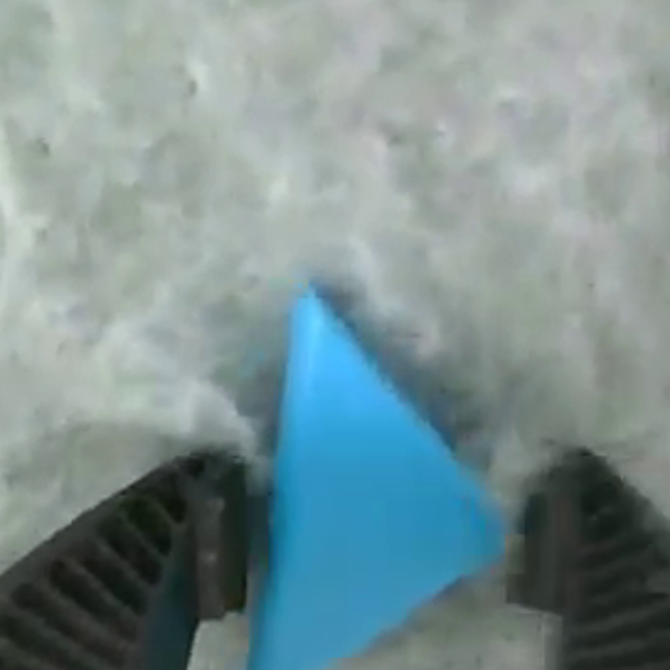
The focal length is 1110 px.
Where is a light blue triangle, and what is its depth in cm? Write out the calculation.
Pixel: (383, 520)
Endpoints: (272, 502), (506, 533)
Apparent size = √((506 − 272)² + (533 − 502)²) = 236 px
Actual size ≈ 2.6 cm
Distance = focal length × actual size / apparent size = 1110 × 2.6 / 236 = 12.2 cm
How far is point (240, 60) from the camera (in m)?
0.104
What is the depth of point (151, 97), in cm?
10.4
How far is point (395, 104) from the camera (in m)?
0.106
